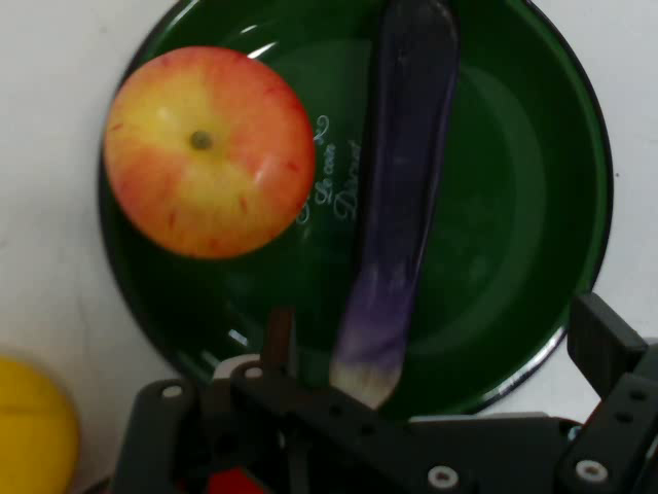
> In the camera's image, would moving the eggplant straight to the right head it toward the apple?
no
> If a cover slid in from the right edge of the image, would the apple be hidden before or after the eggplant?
after
